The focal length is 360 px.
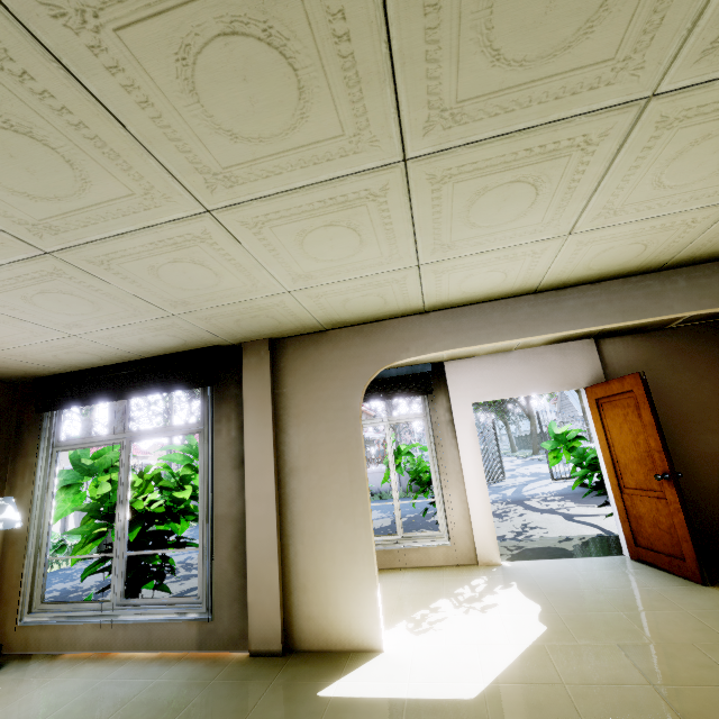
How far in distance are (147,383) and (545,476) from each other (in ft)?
59.2

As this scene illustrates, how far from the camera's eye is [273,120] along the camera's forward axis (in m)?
1.38

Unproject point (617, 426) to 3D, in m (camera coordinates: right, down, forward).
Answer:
(3.13, 0.81, 4.37)

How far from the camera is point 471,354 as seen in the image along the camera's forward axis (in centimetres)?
516

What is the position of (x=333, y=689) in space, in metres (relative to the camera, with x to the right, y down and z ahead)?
(-0.18, 2.29, 2.50)

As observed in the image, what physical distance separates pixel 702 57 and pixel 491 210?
0.93 metres

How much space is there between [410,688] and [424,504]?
10.7 metres

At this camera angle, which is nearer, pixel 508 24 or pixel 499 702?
pixel 508 24

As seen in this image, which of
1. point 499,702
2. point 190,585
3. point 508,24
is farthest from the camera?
point 190,585

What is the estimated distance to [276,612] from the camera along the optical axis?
307 centimetres

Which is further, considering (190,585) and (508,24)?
(190,585)

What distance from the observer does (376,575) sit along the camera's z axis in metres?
3.07

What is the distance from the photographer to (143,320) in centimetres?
299

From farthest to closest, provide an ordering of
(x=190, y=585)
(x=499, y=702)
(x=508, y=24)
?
(x=190, y=585), (x=499, y=702), (x=508, y=24)

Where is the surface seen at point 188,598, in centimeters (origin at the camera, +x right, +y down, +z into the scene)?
(-161, 224, 338)

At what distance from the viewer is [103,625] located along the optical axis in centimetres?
346

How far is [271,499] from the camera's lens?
3311 mm

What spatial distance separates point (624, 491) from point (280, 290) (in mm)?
4644

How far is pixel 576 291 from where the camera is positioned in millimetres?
3205

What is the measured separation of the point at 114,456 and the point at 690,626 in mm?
6437

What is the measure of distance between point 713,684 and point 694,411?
11.4ft

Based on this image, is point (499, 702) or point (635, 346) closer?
point (499, 702)

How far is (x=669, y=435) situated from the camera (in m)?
4.58
